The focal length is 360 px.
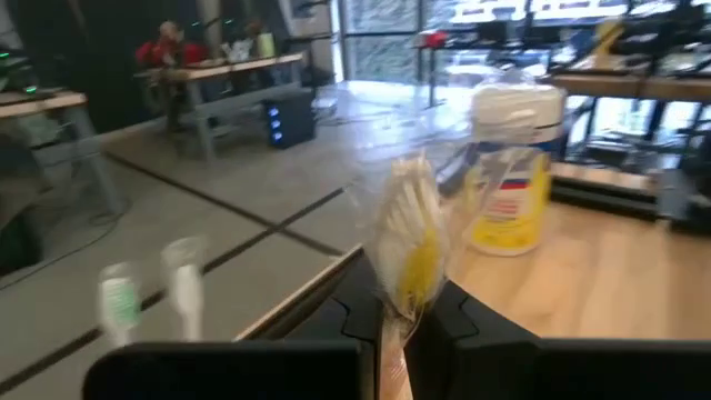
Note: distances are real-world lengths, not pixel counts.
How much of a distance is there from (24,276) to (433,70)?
4.52 m

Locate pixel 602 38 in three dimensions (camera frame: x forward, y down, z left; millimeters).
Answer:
(1663, -772, -1146)

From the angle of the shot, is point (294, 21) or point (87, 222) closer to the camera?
point (87, 222)

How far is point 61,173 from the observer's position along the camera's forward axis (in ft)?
9.71

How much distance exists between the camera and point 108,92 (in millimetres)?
4183

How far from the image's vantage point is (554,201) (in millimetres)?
616

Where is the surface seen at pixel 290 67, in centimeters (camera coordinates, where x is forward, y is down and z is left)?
(402.6, -152.7, 75.5)

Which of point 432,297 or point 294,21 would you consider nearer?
point 432,297

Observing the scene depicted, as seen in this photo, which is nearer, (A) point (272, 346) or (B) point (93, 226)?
(A) point (272, 346)

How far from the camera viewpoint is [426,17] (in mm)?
4633

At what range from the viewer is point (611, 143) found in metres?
2.28

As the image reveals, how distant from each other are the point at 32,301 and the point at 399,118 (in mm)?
3829

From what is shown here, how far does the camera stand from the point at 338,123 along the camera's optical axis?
179.33 inches

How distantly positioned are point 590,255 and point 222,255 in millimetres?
2034

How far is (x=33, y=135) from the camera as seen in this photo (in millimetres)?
2524

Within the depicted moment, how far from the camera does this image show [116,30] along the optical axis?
160.02 inches

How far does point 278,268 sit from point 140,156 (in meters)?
3.00

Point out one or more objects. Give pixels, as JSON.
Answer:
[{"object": "wrapped toothbrush", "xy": [406, 240]}]
